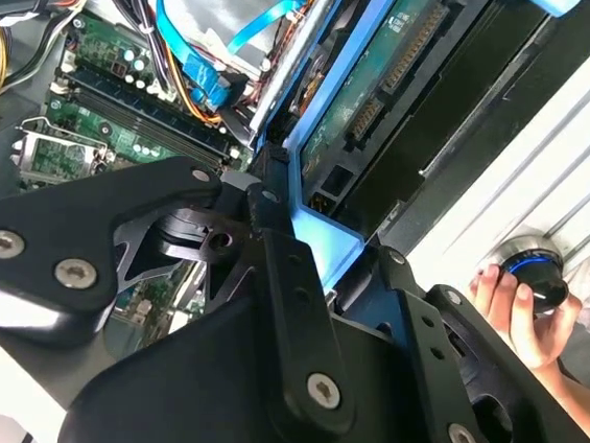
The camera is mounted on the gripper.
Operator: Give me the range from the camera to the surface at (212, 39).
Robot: I'd say 0.273 m.
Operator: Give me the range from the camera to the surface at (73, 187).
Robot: I'd say 0.081 m.
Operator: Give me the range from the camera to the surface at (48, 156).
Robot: I'd say 0.364 m.
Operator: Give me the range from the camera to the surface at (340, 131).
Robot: I'd say 0.125 m.
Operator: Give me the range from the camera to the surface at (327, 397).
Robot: I'd say 0.064 m.
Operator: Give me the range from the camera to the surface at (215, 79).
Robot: I'd say 0.154 m.
